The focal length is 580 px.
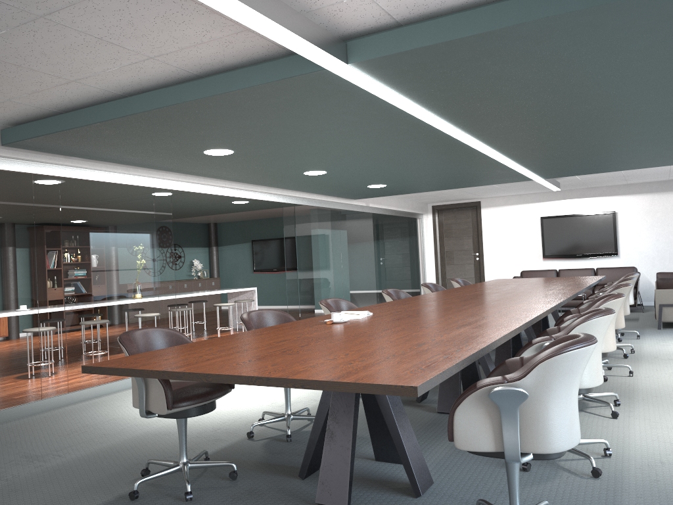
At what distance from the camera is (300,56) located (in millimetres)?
3029

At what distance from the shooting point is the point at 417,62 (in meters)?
2.93

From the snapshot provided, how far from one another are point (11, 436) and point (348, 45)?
3.34 meters

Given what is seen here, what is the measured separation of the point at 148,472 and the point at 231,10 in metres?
2.27

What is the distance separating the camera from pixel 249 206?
31.0 ft

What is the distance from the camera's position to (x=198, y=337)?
29.5 ft

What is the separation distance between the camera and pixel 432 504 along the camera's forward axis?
8.19ft

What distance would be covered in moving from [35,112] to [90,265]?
148cm

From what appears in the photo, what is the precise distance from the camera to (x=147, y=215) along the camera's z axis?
5638 mm

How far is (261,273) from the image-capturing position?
14474mm

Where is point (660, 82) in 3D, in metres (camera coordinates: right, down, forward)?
(1.95, -1.02, 3.50)

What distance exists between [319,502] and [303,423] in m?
1.36

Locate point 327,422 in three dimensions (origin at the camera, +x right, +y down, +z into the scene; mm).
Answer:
(-40, 765, 2624)

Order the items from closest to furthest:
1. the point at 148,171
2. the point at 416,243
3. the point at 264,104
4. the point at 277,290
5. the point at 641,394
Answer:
the point at 264,104, the point at 641,394, the point at 148,171, the point at 416,243, the point at 277,290

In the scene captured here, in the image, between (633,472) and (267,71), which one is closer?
(633,472)

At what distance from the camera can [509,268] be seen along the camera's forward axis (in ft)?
37.9

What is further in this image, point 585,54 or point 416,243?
point 416,243

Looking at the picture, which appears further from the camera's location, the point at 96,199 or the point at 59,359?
the point at 96,199

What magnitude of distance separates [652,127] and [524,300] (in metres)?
1.94

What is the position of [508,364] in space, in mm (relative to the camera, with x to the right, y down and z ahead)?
(673, 439, 2281)

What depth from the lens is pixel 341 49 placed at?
285cm

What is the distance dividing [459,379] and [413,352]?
1.90m

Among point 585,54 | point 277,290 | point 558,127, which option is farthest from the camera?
point 277,290
